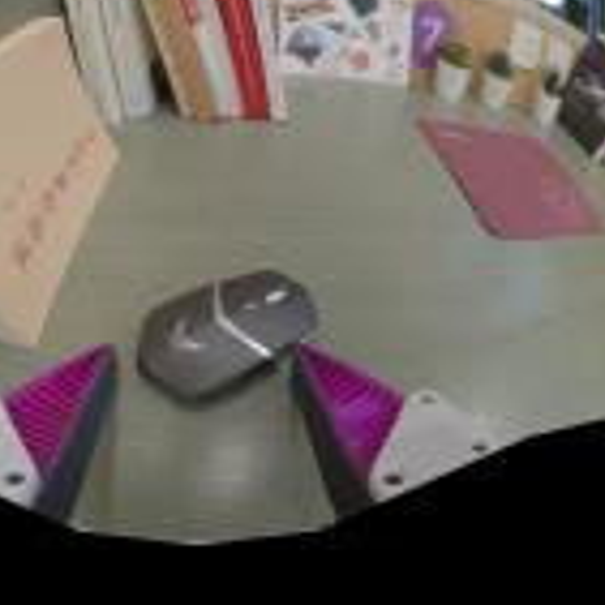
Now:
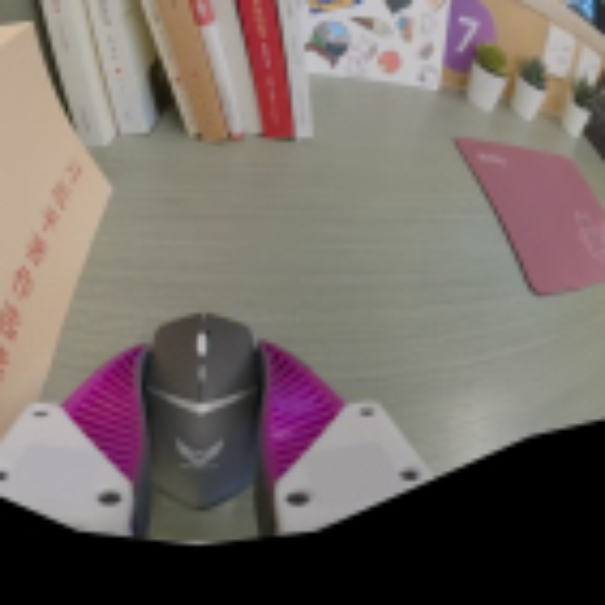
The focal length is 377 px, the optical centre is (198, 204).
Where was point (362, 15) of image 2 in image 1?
[333, 20]
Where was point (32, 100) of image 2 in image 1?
[61, 74]
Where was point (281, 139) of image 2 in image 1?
[259, 119]
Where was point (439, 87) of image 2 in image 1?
[408, 82]
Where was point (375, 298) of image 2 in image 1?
[335, 227]
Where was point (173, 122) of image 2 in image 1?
[171, 108]
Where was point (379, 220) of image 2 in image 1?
[340, 175]
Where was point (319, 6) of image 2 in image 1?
[295, 14]
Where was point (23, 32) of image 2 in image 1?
[53, 24]
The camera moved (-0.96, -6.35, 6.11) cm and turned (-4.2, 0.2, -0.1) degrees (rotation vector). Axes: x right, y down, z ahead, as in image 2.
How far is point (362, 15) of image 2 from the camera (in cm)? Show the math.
In image 1: (333, 20)
Lens distortion: too large to triangulate
Depth ≈ 39.3 cm
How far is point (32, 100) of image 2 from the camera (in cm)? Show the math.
In image 1: (61, 74)
Lens distortion: too large to triangulate
Depth ≈ 21.5 cm
